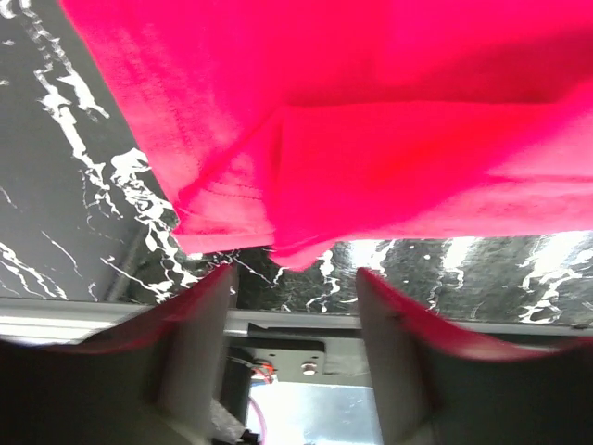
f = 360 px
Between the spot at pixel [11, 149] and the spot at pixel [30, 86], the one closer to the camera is the spot at pixel [30, 86].
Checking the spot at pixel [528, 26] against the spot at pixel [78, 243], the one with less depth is the spot at pixel [528, 26].
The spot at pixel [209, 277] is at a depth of 12 cm.
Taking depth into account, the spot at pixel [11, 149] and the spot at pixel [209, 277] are 14 cm apart.
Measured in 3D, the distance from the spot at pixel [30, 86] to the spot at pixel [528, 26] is 20 cm.
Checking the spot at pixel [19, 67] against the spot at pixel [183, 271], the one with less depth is the spot at pixel [19, 67].
